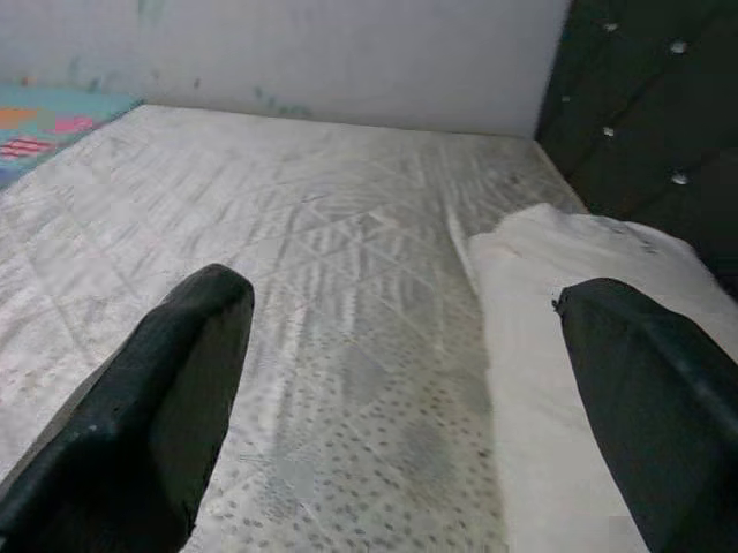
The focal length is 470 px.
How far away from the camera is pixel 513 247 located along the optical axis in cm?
68.8

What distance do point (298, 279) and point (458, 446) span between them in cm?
36.5

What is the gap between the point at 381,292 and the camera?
765 millimetres

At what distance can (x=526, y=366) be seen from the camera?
19.56 inches

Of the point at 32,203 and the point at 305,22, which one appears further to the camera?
the point at 305,22

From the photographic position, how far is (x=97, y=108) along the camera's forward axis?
4.325ft

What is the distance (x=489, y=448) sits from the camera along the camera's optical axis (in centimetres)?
55.0

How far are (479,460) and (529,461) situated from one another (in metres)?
0.126

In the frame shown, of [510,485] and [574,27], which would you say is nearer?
[510,485]

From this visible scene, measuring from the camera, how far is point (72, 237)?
814mm

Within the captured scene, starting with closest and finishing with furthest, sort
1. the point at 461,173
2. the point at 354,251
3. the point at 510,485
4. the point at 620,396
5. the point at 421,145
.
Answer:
1. the point at 620,396
2. the point at 510,485
3. the point at 354,251
4. the point at 461,173
5. the point at 421,145

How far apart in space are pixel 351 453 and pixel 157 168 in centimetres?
82.6

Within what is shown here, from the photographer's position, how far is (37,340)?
618 millimetres

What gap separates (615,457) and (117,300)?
2.413 ft

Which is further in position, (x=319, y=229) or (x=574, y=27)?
(x=574, y=27)

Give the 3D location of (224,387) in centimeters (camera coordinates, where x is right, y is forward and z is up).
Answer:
(-2.6, 8.5, -2.1)

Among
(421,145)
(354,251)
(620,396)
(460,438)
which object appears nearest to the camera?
(620,396)

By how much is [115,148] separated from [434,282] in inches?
33.52

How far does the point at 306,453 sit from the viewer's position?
518 millimetres

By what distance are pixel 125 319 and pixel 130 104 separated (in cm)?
96.5

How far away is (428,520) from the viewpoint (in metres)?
0.473

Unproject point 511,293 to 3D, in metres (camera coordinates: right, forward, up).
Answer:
(0.182, 0.603, -0.026)

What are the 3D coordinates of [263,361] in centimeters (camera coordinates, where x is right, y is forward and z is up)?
(-13.9, 62.1, -11.6)
